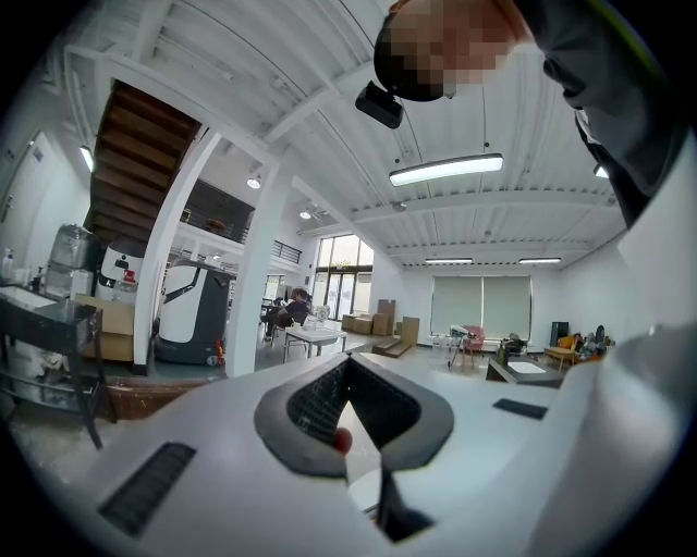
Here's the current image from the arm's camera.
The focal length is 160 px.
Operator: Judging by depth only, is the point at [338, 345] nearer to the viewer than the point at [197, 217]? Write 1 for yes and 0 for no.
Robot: 1
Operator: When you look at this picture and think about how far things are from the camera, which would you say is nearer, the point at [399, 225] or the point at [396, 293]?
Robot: the point at [399, 225]
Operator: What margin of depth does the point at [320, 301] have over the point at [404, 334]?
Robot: 132 cm
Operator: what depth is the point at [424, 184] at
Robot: 195 cm
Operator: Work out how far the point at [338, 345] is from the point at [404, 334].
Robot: 287 cm
